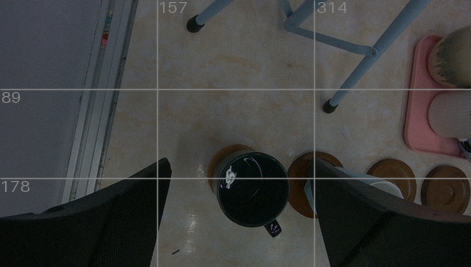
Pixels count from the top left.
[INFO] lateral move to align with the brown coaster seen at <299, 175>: right by 4 inches
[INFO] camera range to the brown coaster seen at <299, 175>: 15 inches
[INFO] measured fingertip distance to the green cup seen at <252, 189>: 9 inches
